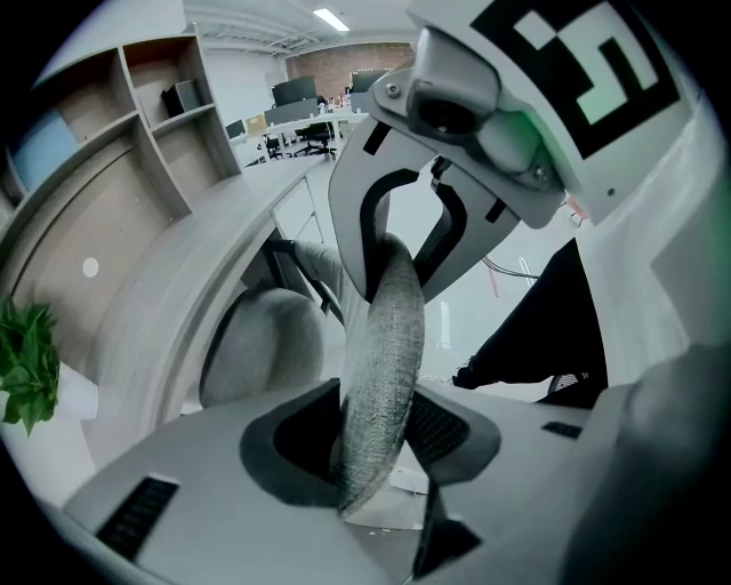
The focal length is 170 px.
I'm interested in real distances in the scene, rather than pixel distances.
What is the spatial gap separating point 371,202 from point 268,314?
0.499 metres

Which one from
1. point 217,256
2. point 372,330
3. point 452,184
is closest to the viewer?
point 452,184

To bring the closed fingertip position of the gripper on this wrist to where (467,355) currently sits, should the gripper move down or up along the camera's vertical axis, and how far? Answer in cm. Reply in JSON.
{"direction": "down", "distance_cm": 25.7}

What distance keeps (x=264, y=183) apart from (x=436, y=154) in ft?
1.648

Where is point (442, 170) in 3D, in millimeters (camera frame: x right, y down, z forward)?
(36, -57, 65)

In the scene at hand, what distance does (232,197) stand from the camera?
0.356 meters

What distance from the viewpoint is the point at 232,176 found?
1.564ft

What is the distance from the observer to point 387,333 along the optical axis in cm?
9.0

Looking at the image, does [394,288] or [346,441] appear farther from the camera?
[394,288]

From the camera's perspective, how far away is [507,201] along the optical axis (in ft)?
0.201

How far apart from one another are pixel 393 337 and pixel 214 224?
1.421 feet

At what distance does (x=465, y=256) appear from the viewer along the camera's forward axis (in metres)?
0.085

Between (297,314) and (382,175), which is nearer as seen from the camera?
(382,175)

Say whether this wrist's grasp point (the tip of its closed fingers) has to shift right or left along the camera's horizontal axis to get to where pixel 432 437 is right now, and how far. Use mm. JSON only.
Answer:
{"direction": "right", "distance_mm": 20}

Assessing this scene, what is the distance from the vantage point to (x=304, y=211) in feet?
1.688

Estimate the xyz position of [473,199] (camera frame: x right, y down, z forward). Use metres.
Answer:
(0.051, -0.045, 0.067)

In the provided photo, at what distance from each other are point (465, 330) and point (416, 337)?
36.34 inches

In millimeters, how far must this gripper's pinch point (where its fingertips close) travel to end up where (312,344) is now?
380

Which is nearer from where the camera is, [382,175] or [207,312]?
[382,175]

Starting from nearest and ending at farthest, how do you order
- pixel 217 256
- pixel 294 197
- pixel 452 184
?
pixel 452 184 < pixel 217 256 < pixel 294 197

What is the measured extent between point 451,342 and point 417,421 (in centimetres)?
87.7

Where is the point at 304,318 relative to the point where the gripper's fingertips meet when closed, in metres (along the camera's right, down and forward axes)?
(-0.180, 0.014, 0.364)

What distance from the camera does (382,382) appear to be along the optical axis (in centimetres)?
7.3

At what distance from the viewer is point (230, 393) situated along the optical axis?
347mm

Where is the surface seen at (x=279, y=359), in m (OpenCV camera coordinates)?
(-0.224, 0.170, 0.410)

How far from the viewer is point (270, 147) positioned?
2.426 m

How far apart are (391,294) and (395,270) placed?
0.058 ft
